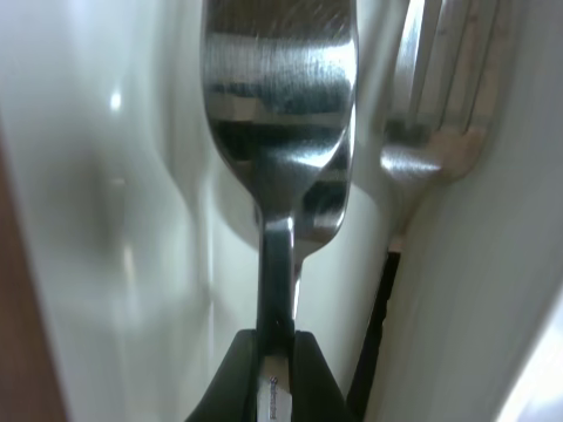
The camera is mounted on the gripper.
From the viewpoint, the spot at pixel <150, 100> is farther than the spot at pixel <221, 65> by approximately 1.6 inches.
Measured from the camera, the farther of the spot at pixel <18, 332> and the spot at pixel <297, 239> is the spot at pixel <18, 332>.
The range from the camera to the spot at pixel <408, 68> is 4.0 inches.
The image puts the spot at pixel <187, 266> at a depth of 5.5 inches.
